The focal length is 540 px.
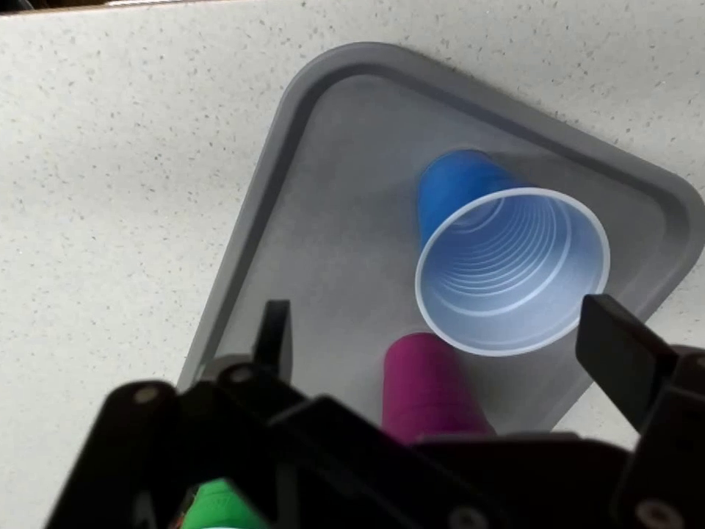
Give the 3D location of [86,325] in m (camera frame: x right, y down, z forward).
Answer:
(-0.212, 0.048, 0.420)

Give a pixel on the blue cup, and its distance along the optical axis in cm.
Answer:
[458,192], 26.4 cm

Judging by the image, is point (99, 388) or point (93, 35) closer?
point (93, 35)

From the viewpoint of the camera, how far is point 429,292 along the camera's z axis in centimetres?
27.9

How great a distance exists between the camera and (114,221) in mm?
375

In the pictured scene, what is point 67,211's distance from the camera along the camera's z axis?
1.213 ft

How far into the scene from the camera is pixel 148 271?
1.299 feet

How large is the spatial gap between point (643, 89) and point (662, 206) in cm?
8.4

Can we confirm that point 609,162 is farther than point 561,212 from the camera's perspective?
Yes

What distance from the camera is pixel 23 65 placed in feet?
1.049

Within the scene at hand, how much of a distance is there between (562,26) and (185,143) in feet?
0.796

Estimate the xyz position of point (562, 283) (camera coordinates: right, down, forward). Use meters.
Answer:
(0.113, 0.010, 0.293)

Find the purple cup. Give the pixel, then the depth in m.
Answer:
(424,389), 0.363 m

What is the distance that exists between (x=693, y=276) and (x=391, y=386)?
0.240m

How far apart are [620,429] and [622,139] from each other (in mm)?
273

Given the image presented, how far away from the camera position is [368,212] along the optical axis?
372 mm

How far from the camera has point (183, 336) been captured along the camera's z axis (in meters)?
0.427

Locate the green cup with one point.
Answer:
[219, 507]

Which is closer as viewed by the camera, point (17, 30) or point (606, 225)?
point (17, 30)

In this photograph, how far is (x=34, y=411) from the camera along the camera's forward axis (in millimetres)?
466
